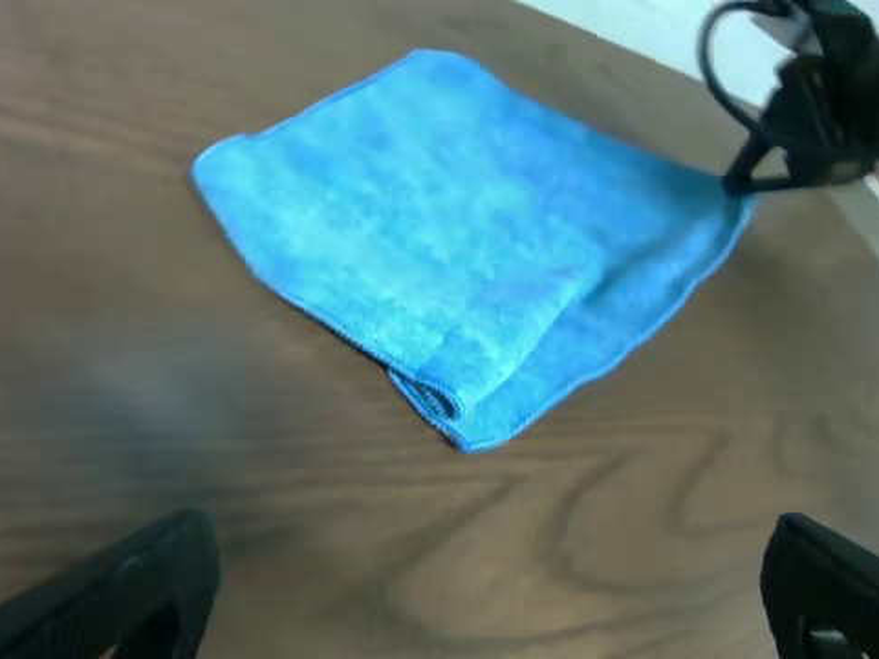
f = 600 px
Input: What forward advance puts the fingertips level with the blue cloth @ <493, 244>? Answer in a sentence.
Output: In the pointing direction, the distance still to close between the jaws and the blue cloth @ <493, 244> is 303 millimeters.
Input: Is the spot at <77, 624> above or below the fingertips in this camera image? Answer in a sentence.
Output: In the camera image, the spot at <77, 624> is below the fingertips.
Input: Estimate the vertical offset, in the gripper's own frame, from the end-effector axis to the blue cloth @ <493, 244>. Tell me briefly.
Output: It's 48 millimeters down in the gripper's frame.
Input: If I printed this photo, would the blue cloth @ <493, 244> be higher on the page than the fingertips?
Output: Yes.
